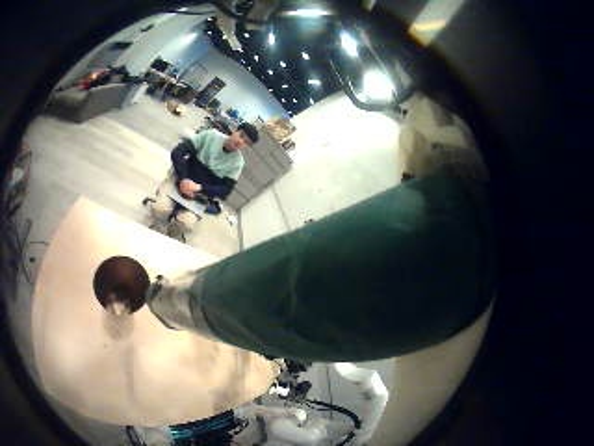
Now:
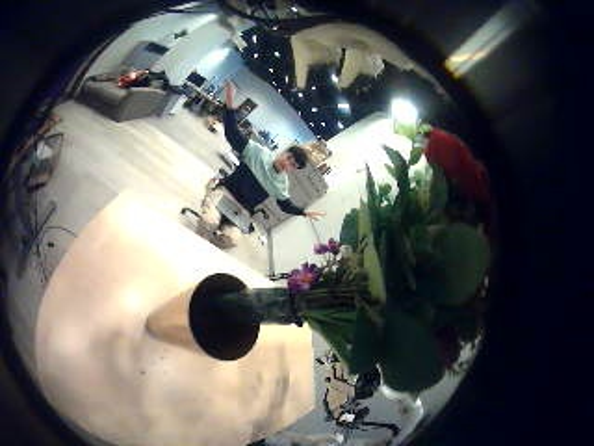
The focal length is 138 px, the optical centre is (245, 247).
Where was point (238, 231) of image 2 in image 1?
[192, 216]
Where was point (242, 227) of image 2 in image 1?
[196, 212]
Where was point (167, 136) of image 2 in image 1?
[127, 127]
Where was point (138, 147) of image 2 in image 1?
[98, 145]
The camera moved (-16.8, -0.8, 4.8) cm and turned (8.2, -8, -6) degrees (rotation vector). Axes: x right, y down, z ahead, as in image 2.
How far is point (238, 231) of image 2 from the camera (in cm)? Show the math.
Same point in image 1: (192, 216)
Lens distortion: small
Without the rotation = (192, 216) rotated by (-8.2, 8, 6) degrees = (216, 233)
Shift in x = 216 − 238 = -22 px
Pixels from centre = 216 − 245 = -29 px
Depth = (focal length × move right − pixels from centre × move ahead) / shift = (138 × (-16.8) − (-29) × 4.8) / (-22) = (-2318.4 − (-139.2)) / (-22) = -2179.2 / (-22) = 99.1 cm
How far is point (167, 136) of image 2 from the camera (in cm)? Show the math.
Same point in image 1: (127, 127)
Lens distortion: too large to triangulate
Estimated depth ≈ 179.6 cm
